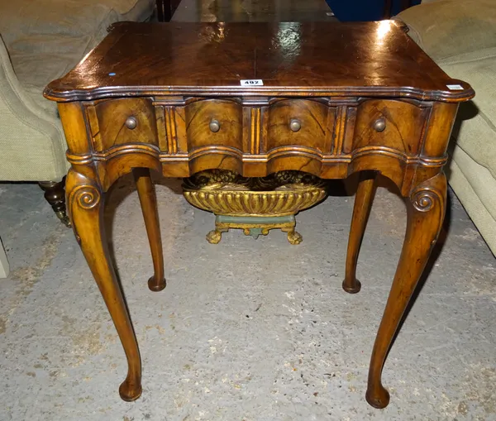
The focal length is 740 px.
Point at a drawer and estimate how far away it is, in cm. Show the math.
Pixel: (388, 126)
Edges: (346, 130), (426, 121)
Span in pixels = √((426 - 346)² + (130 - 121)²) = 81 px
Real span ≈ 12.5 cm
Depth = focal length × real span / span in pixels = 740 × 12.5 / 81 = 114.2 cm
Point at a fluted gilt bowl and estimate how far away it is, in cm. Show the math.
Pixel: (254, 199)
Edges: (186, 199), (320, 201)
Span in pixels = √((320 - 186)² + (201 - 199)²) = 134 px
Real span ≈ 32.0 cm
Depth = focal length × real span / span in pixels = 740 × 32.0 / 134 = 176.7 cm
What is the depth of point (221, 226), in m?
1.851
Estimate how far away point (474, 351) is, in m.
1.529
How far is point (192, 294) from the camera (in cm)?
168.4
